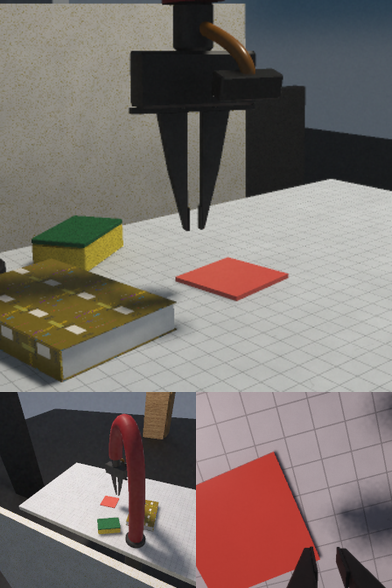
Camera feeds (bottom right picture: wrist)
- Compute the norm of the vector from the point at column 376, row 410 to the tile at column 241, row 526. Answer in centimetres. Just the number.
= 12.7
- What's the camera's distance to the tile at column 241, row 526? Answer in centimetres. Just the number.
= 21.5
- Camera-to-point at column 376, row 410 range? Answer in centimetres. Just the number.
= 20.6
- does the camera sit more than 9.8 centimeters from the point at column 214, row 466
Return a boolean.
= true
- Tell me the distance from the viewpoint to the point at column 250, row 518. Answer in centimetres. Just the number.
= 21.4
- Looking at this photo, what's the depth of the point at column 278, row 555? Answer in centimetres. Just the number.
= 22.2
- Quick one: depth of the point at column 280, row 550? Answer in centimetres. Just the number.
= 22.1
